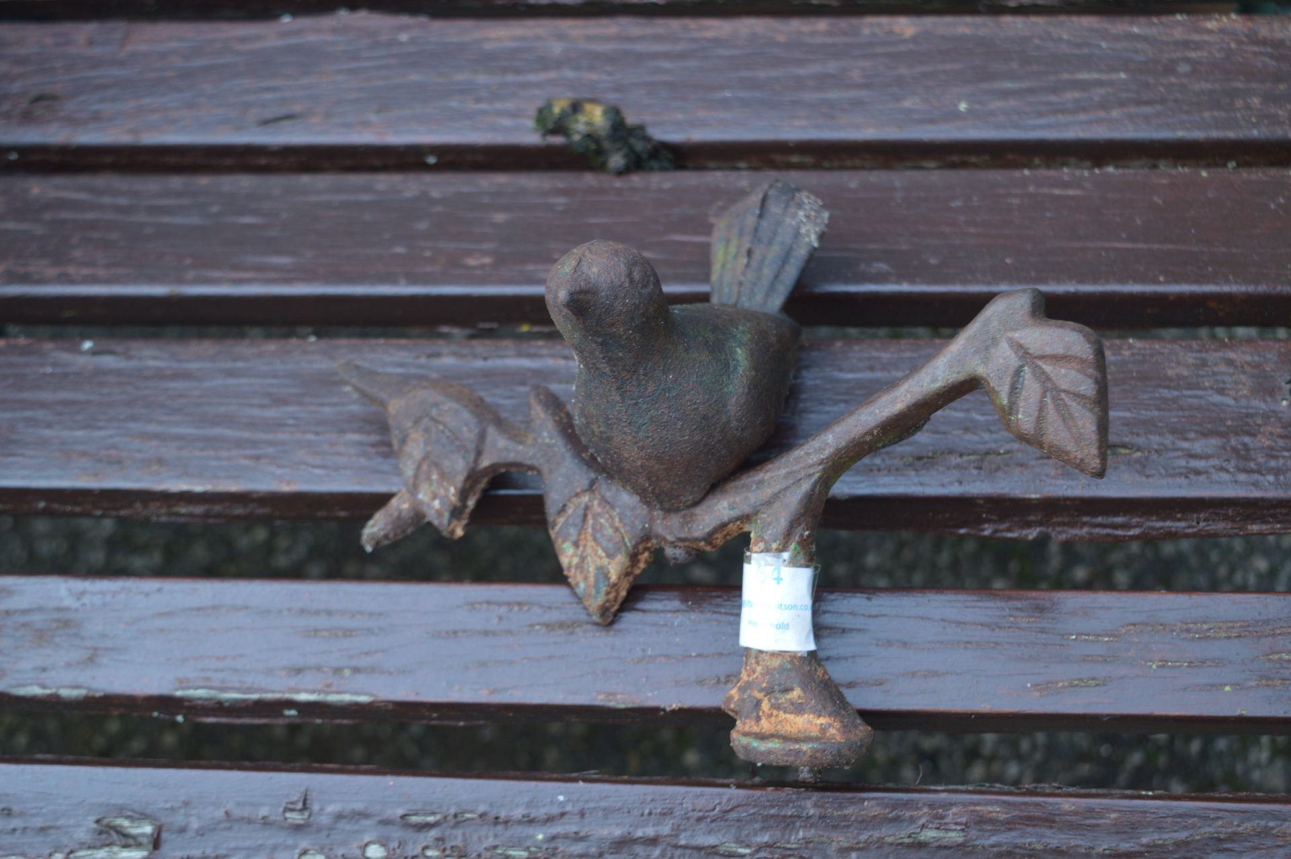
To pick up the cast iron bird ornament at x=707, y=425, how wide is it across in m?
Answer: roughly 0.181 m
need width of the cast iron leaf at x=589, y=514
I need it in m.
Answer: roughly 0.025 m
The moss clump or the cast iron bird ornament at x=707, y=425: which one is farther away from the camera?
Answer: the moss clump
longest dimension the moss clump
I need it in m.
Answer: roughly 0.045 m
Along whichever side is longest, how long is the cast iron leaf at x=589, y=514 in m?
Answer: roughly 0.064 m
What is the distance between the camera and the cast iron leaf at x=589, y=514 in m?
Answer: roughly 0.358 m
